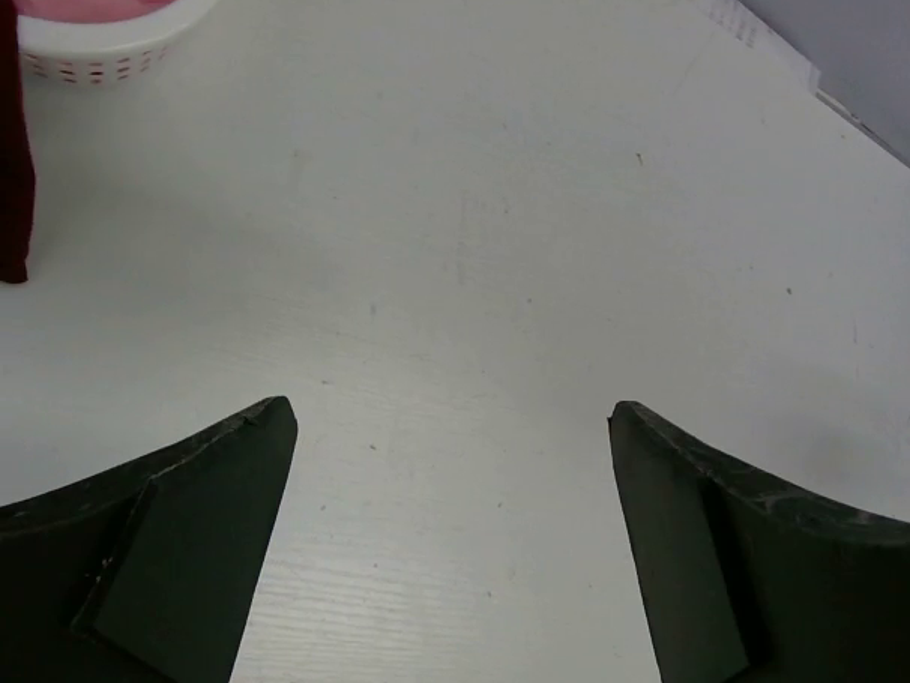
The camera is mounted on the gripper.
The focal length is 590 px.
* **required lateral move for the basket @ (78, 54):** Left.
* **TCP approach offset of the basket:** 13.9 cm.
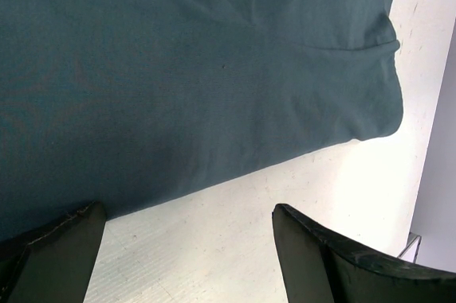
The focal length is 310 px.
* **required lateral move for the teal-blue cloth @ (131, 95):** Left.
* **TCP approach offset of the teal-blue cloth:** 3.9 cm.
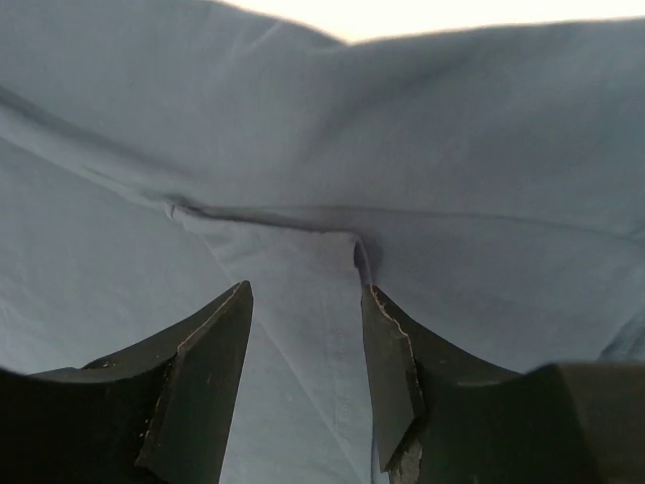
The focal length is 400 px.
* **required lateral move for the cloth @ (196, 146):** Left.
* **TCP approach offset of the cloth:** 9.8 cm.
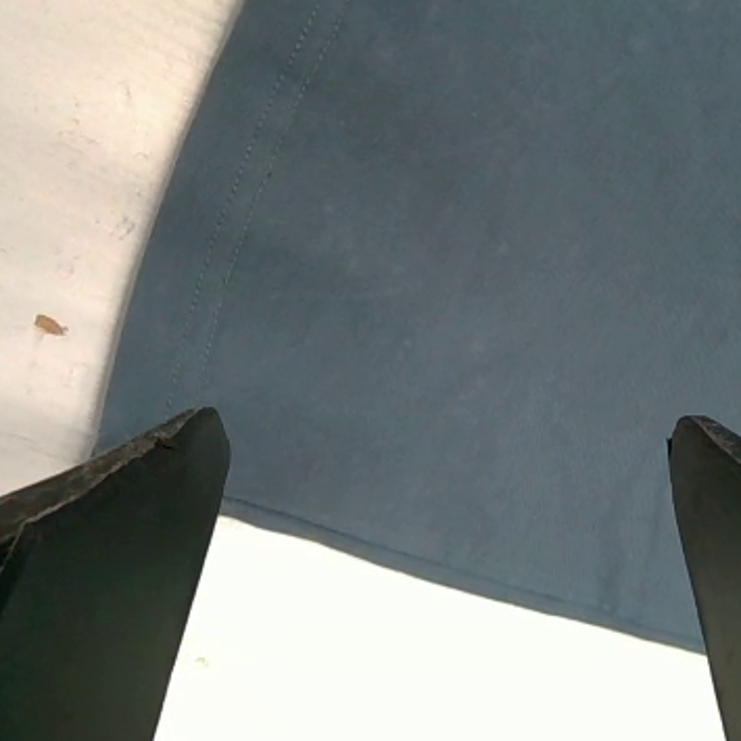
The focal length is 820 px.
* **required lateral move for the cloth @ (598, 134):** Right.
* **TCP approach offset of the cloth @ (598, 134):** 10.8 cm.
